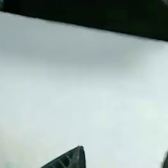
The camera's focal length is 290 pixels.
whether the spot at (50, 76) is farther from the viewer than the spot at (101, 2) no
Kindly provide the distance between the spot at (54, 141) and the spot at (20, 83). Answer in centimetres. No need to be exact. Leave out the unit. 11
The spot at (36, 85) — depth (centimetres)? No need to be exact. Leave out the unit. 42
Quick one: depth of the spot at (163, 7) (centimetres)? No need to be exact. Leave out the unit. 51
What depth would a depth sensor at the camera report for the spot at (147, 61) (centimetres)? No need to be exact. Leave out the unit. 45
